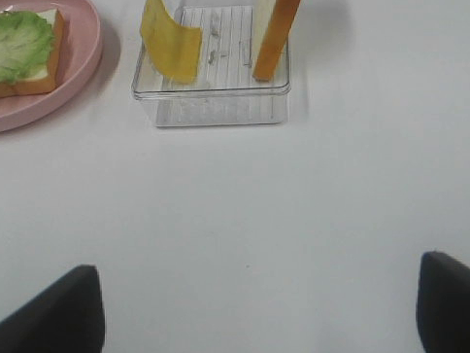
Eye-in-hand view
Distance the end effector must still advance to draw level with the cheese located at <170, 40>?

About 40cm

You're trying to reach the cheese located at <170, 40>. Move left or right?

Left

